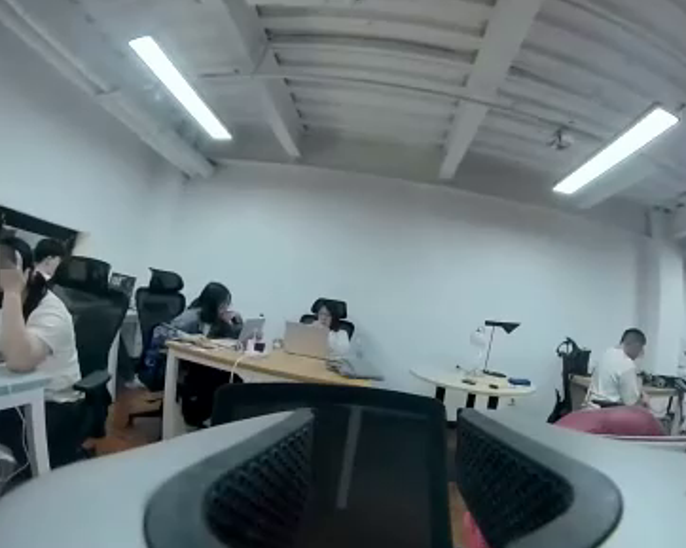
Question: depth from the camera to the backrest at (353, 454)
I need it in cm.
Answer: The camera is 52.0 centimeters from the backrest at (353, 454).

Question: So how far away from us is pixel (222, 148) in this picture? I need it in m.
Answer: That's 3.237 meters.

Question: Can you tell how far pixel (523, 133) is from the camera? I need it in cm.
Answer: Looks like 217.7 centimeters.

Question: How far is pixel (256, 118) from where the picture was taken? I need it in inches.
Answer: Approximately 116.3 inches.

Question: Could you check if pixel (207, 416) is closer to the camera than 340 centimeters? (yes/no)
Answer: Yes.

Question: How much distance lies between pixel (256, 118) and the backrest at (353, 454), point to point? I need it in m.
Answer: I'd say 3.360 meters.

